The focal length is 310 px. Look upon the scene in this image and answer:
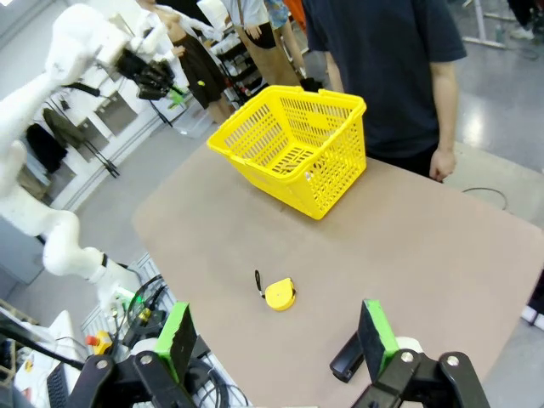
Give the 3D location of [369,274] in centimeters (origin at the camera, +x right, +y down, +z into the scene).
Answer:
(18.7, 12.5, 56.5)

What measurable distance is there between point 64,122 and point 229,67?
8.308 feet

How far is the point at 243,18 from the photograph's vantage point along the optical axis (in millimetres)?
1810

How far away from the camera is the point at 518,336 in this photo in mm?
959

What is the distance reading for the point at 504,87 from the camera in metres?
1.872

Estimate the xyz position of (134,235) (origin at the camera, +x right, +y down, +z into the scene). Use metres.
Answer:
(-1.334, 0.242, 2.778)

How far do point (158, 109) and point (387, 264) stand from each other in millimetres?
4160

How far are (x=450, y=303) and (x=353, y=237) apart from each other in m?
0.248

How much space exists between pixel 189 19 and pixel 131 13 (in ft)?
7.640

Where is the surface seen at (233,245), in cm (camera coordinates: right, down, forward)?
(-9.9, 9.0, 77.8)

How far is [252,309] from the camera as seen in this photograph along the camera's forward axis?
2.075 ft

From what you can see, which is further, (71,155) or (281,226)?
(71,155)

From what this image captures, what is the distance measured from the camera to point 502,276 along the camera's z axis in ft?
1.414

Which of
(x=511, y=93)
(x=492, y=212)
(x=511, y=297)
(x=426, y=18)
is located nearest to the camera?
(x=511, y=297)

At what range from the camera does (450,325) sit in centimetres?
43.3

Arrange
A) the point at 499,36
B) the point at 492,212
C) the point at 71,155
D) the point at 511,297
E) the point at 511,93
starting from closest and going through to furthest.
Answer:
the point at 511,297 → the point at 492,212 → the point at 511,93 → the point at 499,36 → the point at 71,155

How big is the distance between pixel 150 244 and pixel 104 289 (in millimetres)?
269

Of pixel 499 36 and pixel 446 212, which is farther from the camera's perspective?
pixel 499 36

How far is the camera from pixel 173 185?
3.663ft

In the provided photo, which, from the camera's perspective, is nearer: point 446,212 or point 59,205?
point 446,212

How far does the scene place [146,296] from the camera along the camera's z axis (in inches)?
39.59

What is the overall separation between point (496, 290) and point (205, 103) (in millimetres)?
2346

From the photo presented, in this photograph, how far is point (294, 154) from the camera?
0.890 metres
